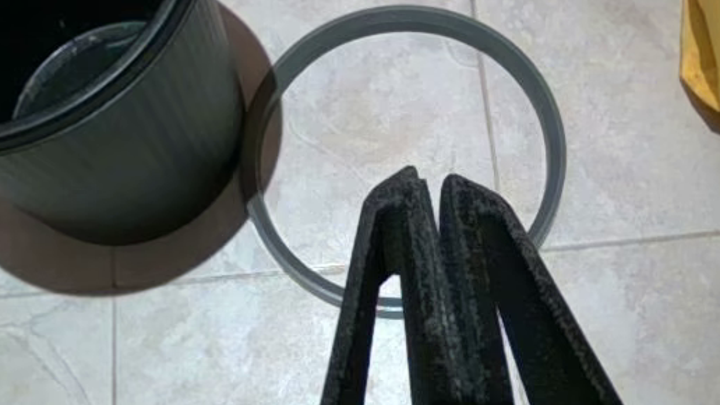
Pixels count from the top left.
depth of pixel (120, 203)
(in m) About 0.611 m
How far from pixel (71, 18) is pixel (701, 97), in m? About 0.507 m
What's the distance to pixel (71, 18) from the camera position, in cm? About 74.1 cm
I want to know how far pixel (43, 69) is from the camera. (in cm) About 74.8 cm
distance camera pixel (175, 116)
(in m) About 0.556 m
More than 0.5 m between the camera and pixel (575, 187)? Yes
